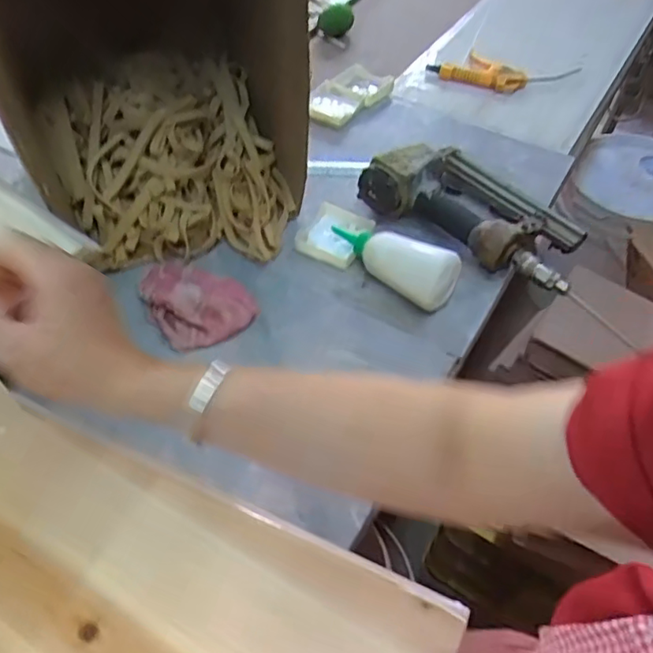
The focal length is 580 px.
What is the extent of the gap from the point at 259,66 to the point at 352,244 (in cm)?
22.7

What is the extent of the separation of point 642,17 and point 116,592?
3.872ft

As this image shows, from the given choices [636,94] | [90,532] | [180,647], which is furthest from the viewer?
[636,94]

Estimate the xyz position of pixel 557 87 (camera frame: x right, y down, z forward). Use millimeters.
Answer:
(362, -375, 915)

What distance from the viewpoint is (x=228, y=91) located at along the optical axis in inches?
27.74

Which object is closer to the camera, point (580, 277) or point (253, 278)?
point (253, 278)

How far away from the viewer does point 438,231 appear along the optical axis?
69.6 centimetres

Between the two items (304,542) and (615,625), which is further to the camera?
(304,542)

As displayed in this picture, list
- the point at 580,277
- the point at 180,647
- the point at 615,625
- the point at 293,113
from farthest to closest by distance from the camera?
the point at 580,277
the point at 293,113
the point at 180,647
the point at 615,625

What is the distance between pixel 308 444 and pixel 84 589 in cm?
21.6

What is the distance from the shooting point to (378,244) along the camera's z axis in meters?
0.619

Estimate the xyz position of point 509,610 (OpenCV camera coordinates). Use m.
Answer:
(0.170, 0.264, 0.544)

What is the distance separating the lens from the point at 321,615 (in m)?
0.425

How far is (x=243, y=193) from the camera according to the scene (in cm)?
66.8

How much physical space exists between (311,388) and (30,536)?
270mm

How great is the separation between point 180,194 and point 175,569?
41.0 cm

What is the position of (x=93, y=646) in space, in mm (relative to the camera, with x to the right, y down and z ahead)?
(-165, 226, 413)

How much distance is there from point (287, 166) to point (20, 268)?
395 millimetres

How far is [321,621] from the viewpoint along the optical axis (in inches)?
16.65

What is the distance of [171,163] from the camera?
0.654 m

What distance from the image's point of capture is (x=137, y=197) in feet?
2.146

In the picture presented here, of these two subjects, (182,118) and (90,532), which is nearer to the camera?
(90,532)

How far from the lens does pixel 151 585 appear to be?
43.6 centimetres
